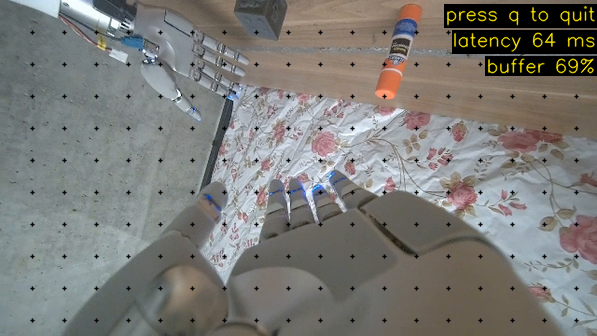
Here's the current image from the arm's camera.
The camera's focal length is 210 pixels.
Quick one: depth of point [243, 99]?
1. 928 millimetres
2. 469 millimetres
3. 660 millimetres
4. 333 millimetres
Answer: 1
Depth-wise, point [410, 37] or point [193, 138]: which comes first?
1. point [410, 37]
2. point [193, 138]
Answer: 1
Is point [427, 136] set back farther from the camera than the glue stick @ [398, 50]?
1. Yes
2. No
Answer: 1
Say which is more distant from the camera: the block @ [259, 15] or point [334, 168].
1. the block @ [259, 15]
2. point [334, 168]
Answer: 2
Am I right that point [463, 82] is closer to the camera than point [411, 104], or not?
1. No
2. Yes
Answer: 2
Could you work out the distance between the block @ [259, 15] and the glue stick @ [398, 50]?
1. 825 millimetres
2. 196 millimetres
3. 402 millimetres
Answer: 2
